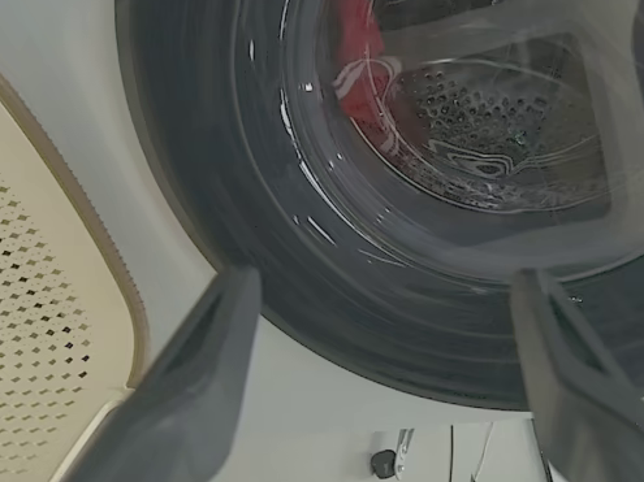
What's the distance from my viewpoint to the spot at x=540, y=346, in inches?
3.3 inches
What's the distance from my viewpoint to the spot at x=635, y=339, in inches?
15.7 inches
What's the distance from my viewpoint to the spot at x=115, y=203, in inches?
18.0 inches
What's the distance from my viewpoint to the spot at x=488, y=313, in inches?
17.2 inches
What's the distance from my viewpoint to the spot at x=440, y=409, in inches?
19.6 inches
